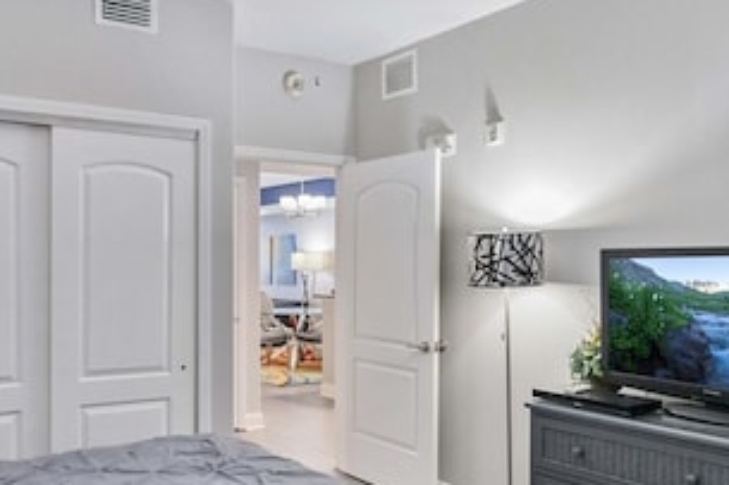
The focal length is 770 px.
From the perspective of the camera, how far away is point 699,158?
3.47 metres

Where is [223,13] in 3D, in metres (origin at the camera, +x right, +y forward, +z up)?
(-0.74, 3.95, 1.16)

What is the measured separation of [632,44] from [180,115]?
2095mm

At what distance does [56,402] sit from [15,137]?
1234 mm

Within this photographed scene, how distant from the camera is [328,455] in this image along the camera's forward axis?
556 cm

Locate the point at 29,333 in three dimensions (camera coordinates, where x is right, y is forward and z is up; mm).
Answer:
(-1544, 3324, -415)

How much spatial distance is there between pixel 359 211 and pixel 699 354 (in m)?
2.27

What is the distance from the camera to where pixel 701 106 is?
3469mm

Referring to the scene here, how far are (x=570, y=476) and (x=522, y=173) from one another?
5.35ft

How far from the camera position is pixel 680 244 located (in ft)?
11.5

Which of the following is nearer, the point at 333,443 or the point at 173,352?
the point at 173,352

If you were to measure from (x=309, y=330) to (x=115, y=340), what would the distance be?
7028 millimetres

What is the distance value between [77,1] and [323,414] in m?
4.65

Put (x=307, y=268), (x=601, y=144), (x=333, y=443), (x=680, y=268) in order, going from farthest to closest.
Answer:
(x=307, y=268) → (x=333, y=443) → (x=601, y=144) → (x=680, y=268)

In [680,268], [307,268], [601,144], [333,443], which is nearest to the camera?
[680,268]

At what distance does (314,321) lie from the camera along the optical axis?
35.5 feet

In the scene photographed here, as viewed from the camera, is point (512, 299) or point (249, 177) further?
point (249, 177)

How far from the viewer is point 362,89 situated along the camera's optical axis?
5117mm

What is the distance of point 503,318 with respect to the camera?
4205 mm

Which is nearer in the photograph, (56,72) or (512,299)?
(56,72)

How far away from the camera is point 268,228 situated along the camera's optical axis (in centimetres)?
1344

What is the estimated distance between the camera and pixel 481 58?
440 cm

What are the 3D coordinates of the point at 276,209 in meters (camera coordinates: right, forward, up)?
(-1.49, 12.51, 0.53)
